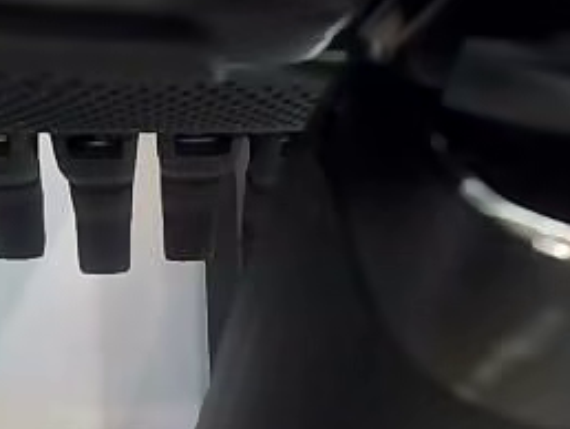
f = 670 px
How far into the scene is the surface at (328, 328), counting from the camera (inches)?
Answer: 2.7 in
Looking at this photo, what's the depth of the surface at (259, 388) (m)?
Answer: 0.076 m
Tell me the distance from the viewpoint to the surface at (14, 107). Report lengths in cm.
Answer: 8.2 cm
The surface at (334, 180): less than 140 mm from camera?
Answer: Yes
